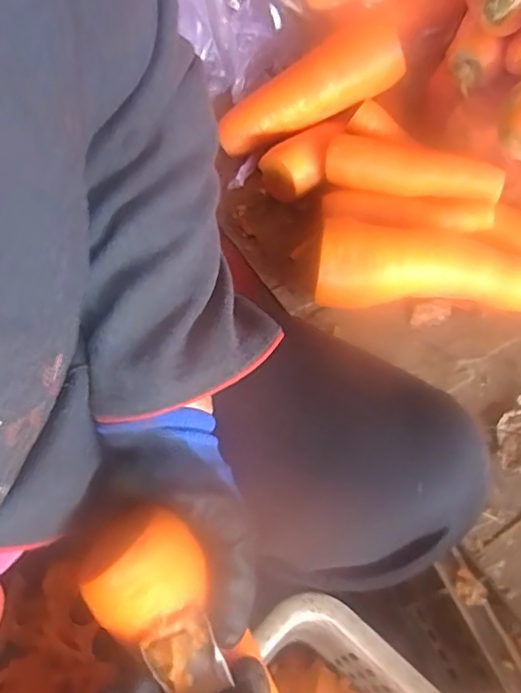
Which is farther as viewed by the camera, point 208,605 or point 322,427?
point 322,427

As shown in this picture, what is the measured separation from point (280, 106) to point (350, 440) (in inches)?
13.79

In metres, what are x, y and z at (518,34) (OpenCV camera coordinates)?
(0.210, -0.252, 0.500)

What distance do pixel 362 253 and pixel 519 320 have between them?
0.539 feet

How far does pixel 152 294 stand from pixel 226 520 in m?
0.134

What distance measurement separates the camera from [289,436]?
16.09 inches

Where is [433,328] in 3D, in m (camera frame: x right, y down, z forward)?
(0.156, -0.014, 0.537)

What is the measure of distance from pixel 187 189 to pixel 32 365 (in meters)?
0.155

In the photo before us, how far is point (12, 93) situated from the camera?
17.0 centimetres

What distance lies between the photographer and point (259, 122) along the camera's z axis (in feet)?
1.966

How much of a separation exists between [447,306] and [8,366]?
426mm

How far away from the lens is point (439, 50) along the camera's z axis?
0.611 metres

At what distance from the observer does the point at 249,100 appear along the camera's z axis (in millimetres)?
595

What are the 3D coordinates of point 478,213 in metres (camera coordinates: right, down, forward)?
(0.194, -0.116, 0.536)

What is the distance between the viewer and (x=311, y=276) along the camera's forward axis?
1.863ft

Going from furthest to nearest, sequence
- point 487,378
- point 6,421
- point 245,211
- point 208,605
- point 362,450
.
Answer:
1. point 245,211
2. point 487,378
3. point 362,450
4. point 208,605
5. point 6,421

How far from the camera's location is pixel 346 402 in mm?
406

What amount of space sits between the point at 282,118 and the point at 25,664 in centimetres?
61.6

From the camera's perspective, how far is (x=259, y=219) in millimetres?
604

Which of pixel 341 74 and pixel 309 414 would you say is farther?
pixel 341 74

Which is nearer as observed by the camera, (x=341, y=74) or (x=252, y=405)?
(x=252, y=405)

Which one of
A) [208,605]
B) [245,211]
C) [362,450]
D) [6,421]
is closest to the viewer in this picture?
[6,421]

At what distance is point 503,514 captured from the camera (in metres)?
0.453
